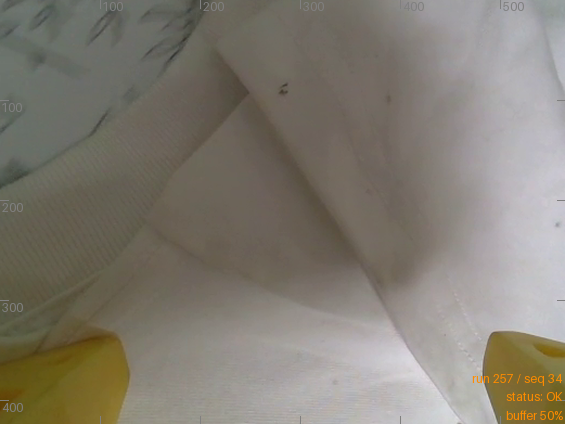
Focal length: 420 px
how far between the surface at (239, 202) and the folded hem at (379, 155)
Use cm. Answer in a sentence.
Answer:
From the surface at (239, 202) to the folded hem at (379, 155) it is 4.3 cm.
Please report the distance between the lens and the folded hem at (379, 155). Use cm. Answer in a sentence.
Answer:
Looking through the camera, the folded hem at (379, 155) is about 12.1 cm away.
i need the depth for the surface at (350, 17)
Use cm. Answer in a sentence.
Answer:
The camera is separated from the surface at (350, 17) by 11.3 cm.
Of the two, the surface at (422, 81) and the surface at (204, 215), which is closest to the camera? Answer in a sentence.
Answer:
In this photo, of the surface at (422, 81) and the surface at (204, 215), the one closer to the camera is the surface at (204, 215).
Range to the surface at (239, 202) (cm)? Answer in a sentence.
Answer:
The range from the camera to the surface at (239, 202) is 10.7 cm.
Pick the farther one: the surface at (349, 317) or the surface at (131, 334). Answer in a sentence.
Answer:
Between the surface at (349, 317) and the surface at (131, 334), the greater distance from the camera belongs to the surface at (349, 317).
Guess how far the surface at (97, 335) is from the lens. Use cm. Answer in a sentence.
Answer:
The camera is separated from the surface at (97, 335) by 9.6 cm.
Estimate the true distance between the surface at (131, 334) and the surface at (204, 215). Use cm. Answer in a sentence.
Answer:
The distance from the surface at (131, 334) to the surface at (204, 215) is 3.2 cm.
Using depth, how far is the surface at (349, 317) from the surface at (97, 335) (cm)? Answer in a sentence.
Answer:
The estimated distance from the surface at (97, 335) to the surface at (349, 317) is 6.7 cm.
